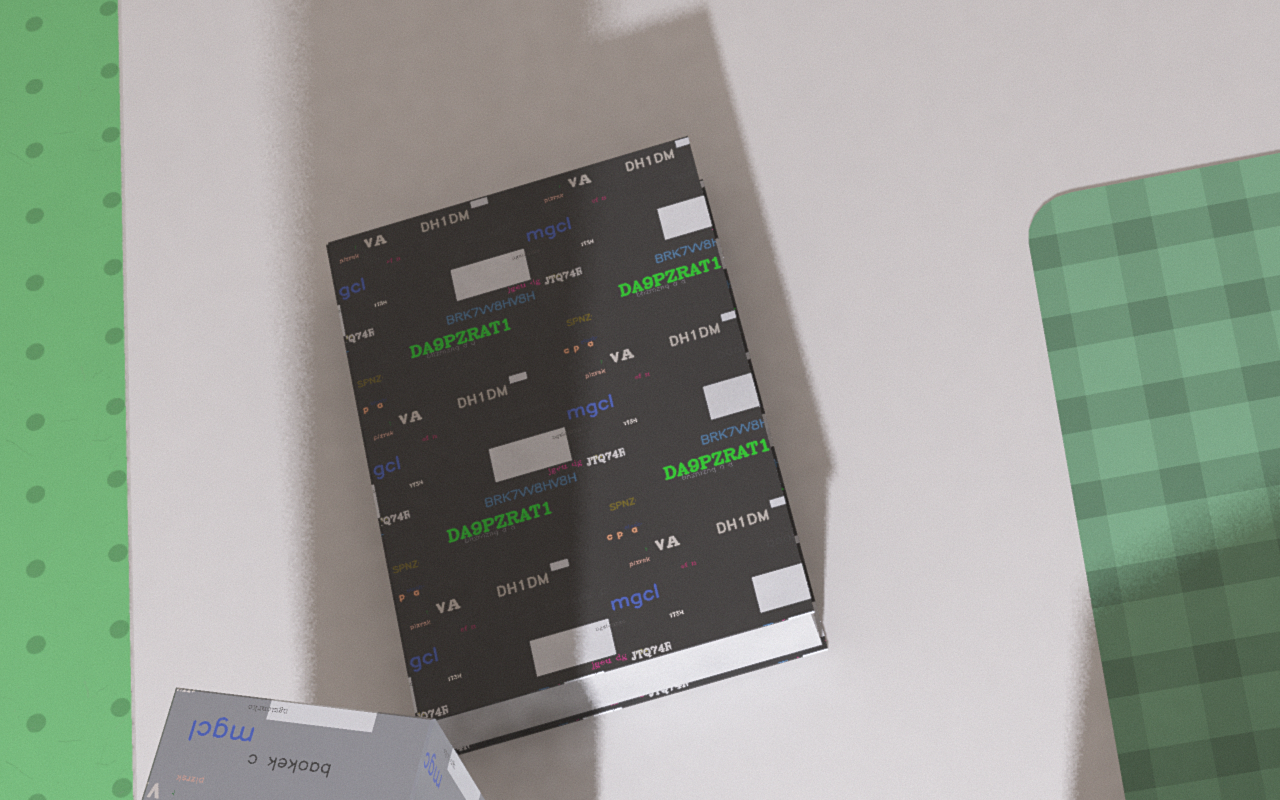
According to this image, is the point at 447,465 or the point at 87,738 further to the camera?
the point at 87,738

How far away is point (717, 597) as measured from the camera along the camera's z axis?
3.496 feet

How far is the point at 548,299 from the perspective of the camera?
3.722 feet

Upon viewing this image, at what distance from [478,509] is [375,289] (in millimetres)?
96

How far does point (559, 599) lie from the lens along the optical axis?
107.7 centimetres

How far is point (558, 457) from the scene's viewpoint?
1103 mm

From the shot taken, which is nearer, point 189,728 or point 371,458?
point 189,728

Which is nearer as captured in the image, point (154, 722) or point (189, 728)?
point (189, 728)

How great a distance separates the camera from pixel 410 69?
4.033 ft

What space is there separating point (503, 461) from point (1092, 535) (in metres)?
0.19

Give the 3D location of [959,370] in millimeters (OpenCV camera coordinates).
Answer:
(104, -10, 1120)

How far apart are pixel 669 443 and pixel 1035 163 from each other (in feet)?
0.54

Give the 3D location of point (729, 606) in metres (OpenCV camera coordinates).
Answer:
(0.028, 0.064, 1.063)

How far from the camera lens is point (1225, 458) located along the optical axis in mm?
1083

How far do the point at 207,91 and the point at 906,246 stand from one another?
0.27 metres

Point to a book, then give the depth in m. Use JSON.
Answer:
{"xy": [569, 450], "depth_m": 1.103}

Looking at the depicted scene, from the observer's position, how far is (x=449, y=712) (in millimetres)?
1065

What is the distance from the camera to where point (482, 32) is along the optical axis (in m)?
1.23
